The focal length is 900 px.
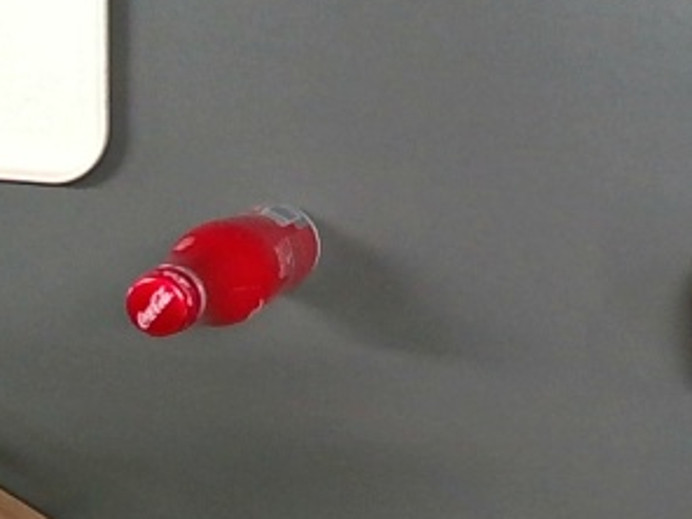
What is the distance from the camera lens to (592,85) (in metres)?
0.503

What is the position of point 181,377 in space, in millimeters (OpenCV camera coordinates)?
(-101, 74, 573)

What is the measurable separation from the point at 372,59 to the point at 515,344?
18.6 centimetres

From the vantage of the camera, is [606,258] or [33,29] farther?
[33,29]

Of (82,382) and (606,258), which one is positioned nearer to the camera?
(606,258)

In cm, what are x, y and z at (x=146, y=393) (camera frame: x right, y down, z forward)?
(-12.4, 8.5, 57.8)

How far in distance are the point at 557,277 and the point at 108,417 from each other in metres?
0.295

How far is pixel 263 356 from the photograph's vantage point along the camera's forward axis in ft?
1.842

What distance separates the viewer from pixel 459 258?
0.531 metres

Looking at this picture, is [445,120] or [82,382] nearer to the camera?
[445,120]

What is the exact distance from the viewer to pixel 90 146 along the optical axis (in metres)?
0.556

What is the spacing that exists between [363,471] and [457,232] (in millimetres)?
161

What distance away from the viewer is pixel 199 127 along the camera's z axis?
1.794 feet

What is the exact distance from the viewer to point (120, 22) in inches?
21.48

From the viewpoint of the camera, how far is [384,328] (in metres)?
0.545

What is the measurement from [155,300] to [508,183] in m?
0.231

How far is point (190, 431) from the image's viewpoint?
0.577m

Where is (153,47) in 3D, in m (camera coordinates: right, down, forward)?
(-0.110, -0.122, 0.545)

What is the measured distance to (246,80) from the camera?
21.18 inches

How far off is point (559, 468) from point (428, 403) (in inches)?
3.56

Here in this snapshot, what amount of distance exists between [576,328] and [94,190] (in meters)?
0.300
